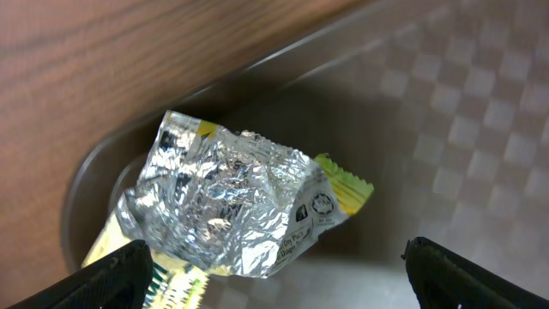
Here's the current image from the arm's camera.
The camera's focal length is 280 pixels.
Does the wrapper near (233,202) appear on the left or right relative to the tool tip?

left

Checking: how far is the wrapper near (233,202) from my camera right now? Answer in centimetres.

~10.5cm

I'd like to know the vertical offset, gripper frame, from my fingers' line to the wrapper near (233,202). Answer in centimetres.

1.0cm up

